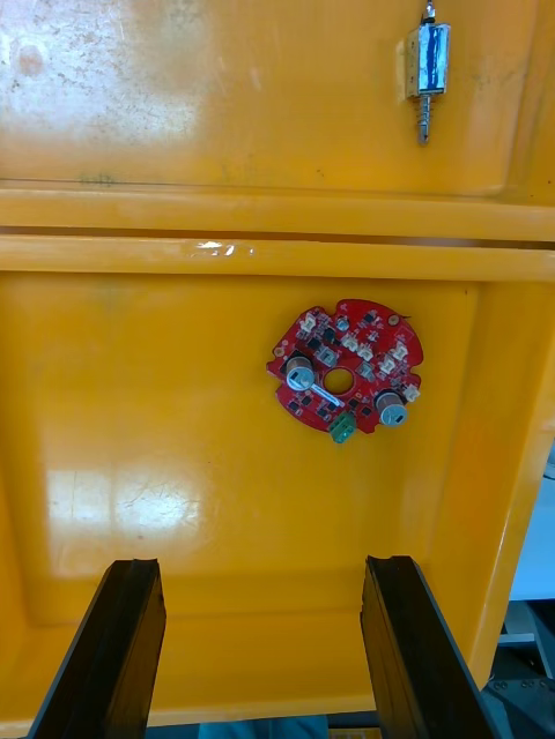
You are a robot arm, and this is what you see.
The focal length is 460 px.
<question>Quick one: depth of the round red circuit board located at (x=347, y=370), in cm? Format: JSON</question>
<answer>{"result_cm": 27.9}</answer>
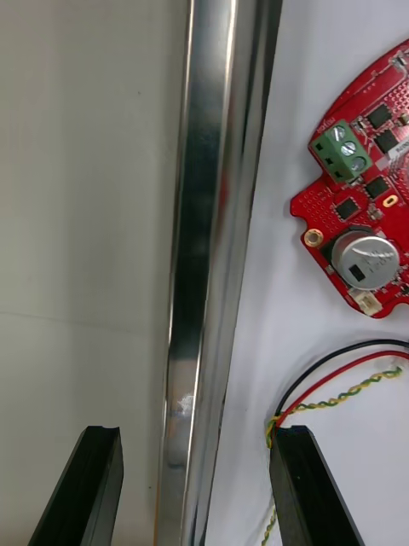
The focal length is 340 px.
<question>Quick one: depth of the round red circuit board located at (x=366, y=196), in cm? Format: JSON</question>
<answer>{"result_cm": 10.6}</answer>
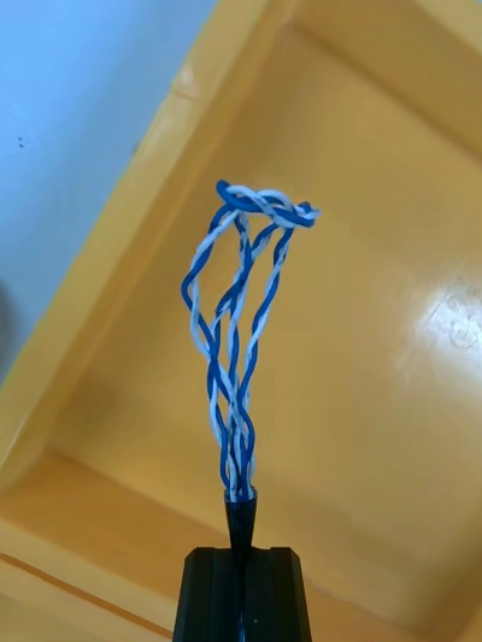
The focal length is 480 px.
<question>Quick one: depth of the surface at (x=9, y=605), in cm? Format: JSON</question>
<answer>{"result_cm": 29.0}</answer>
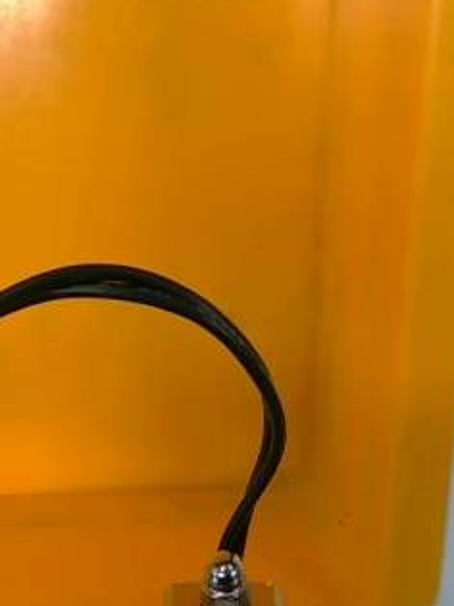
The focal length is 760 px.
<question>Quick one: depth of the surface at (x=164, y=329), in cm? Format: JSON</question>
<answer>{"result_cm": 23.5}</answer>
